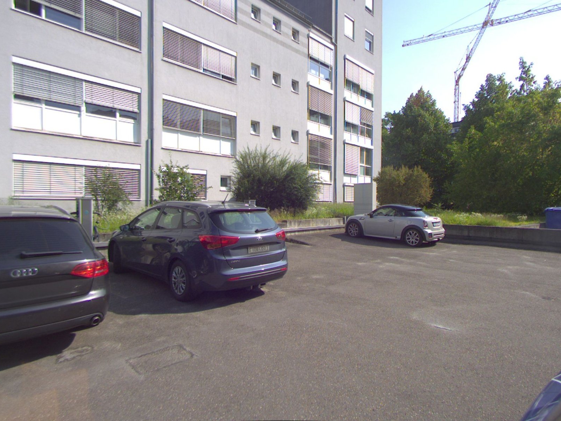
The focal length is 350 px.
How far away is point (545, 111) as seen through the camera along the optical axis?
18652 mm

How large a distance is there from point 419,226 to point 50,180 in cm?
1289

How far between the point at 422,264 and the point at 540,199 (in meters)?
17.9

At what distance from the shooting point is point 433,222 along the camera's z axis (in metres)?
11.8

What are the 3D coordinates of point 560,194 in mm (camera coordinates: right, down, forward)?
(16725, -940, 20668)

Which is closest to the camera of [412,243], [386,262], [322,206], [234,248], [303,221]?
[234,248]

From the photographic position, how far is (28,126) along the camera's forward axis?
1186 cm

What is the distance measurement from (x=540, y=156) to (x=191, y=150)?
18063 millimetres

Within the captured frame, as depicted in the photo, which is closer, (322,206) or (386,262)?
(386,262)

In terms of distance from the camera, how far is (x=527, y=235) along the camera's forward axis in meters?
11.5

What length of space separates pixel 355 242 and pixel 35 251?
1004 cm

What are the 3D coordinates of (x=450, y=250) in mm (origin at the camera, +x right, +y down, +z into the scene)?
(5169, 1173, 10585)

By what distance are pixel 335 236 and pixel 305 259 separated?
4.67 meters

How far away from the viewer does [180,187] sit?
13.5m

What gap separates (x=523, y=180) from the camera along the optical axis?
18.5 m

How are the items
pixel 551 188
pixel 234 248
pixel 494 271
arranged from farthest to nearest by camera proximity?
pixel 551 188, pixel 494 271, pixel 234 248

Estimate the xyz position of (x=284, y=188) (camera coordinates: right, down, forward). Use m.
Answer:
(0.15, -0.86, 14.11)

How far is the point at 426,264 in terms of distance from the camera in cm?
837

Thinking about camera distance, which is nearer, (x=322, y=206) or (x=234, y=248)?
(x=234, y=248)

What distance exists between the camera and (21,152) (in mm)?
11614

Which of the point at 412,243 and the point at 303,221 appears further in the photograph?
the point at 303,221

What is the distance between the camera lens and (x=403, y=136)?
122ft

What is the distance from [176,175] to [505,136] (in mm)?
18425
